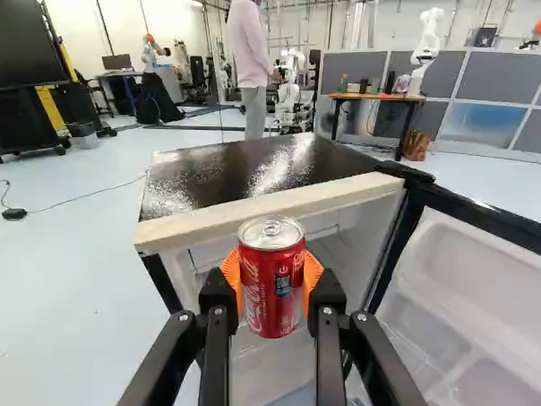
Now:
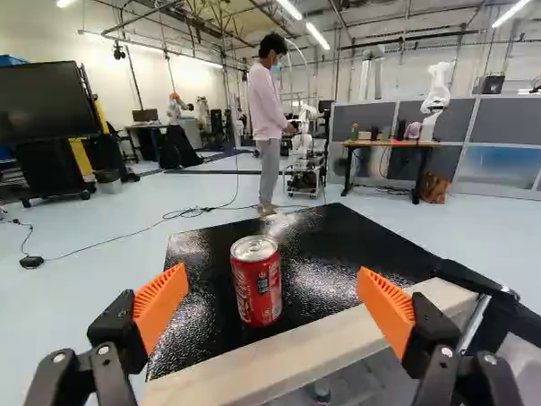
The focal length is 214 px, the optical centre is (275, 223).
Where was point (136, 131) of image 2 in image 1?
[108, 80]
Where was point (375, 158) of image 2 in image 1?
[363, 113]
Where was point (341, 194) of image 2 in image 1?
hidden
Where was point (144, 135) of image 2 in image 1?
[117, 85]
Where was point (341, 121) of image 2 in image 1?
[331, 71]
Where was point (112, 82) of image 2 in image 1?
[78, 22]
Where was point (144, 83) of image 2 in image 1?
[114, 23]
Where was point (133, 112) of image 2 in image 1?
[103, 58]
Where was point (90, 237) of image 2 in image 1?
[71, 190]
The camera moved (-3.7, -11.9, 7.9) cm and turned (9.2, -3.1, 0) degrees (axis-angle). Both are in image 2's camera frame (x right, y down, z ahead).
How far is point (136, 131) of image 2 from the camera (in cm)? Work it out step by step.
Same point in image 1: (108, 80)
Lens distortion: small
With the camera's turn undone = (108, 80) rotated by (-9.2, 3.1, 0) degrees = (139, 129)
Shift in x = 139 - 136 = 3 px, too small to triangulate
Estimated depth ≈ 612.1 cm
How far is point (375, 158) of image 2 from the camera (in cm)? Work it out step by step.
Same point in image 1: (363, 113)
Lens distortion: small
With the camera's turn undone = (363, 113) rotated by (-9.2, 3.1, 0) degrees = (371, 151)
Shift in y = 151 - 158 = -7 px, too small to triangulate
Estimated depth ≈ 326.0 cm
